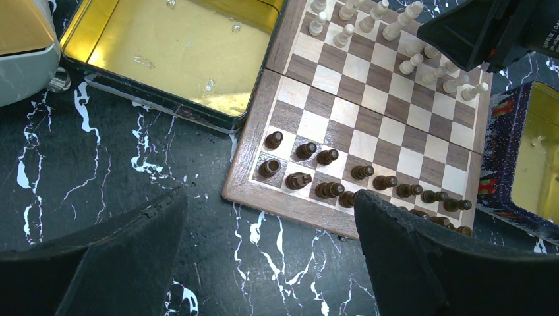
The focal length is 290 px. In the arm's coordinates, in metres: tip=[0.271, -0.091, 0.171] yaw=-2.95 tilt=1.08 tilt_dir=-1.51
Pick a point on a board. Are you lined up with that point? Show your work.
Board: at (336, 98)
Going straight down, the gripper lands at: (239, 204)
Error right in the picture ≈ 0.104 m
Error up in the picture ≈ 0.117 m
Picture right, in the arm's axes = (cos(yaw), sin(yaw)) = (cos(-2.95), sin(-2.95)) = (-0.982, -0.190)
Picture up, in the arm's axes = (-sin(yaw), cos(yaw)) = (0.190, -0.982)
Move = error right × picture right + error up × picture up = 0.104 × (-0.982, -0.190) + 0.117 × (0.190, -0.982) = (-0.080, -0.135) m
New position = tip + move = (0.271, -0.091) + (-0.080, -0.135) = (0.191, -0.226) m
Length of the move = √((-0.080)² + (-0.135)²) = 0.157 m
Lined up (within 0.02 m)? 0.157 ≥ 0.02, so no
